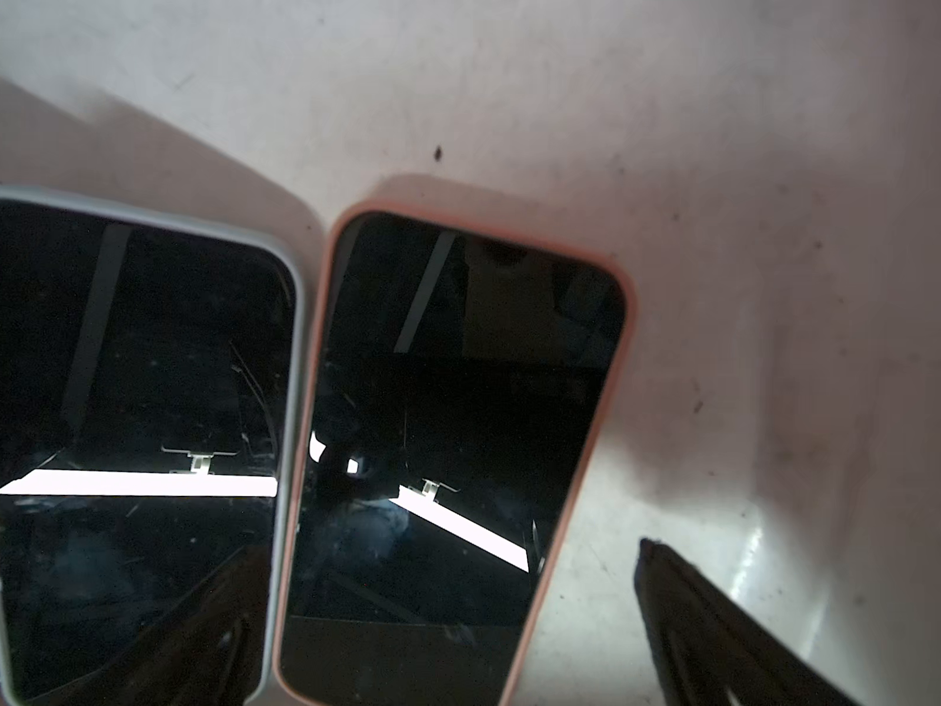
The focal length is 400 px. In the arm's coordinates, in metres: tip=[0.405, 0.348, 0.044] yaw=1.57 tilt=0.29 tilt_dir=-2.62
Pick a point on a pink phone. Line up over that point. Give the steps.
Pink phone: pixel (458, 397)
Spot straight below the gripper: (461, 512)
Error right in the picture ≈ -0.001 m
Error up in the picture ≈ 0.034 m
Picture right, in the arm's axes = (cos(yaw), sin(yaw)) = (cos(1.57), sin(1.57)) = (0.001, 1.000)
Picture up, in the arm's axes = (-sin(yaw), cos(yaw)) = (-1.000, 0.001)
Move = error right × picture right + error up × picture up = -0.001 × (0.001, 1.000) + 0.034 × (-1.000, 0.001) = (-0.034, -0.001) m
Target = tip + move = (0.405, 0.348) + (-0.034, -0.001) = (0.371, 0.347) m
Length of the move = √((-0.034)² + (-0.001)²) = 0.034 m
Lined up before moving (within 0.02 m)? 0.034 ≥ 0.02, so no
